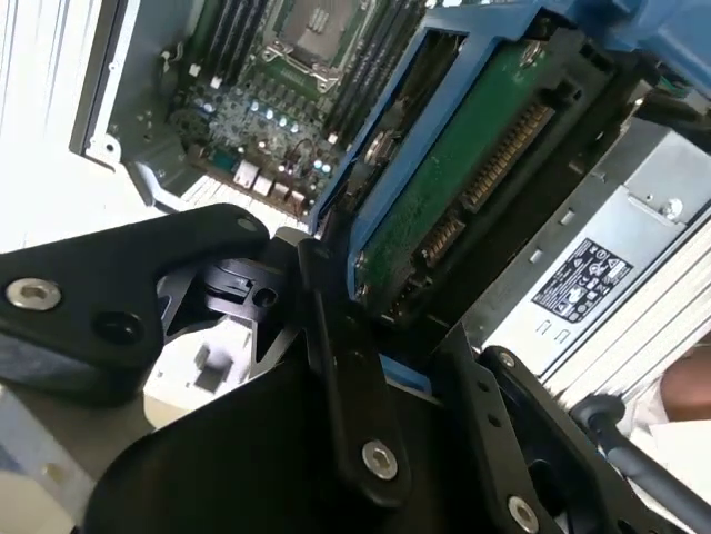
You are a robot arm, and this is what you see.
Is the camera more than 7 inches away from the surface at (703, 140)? yes
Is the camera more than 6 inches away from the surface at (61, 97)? yes
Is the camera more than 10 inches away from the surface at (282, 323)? no
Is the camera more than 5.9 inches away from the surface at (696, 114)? yes
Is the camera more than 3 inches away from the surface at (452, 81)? yes
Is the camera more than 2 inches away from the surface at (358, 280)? yes
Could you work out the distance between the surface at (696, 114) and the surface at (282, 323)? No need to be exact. roughly 16 inches
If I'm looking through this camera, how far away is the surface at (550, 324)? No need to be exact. roughly 14 inches
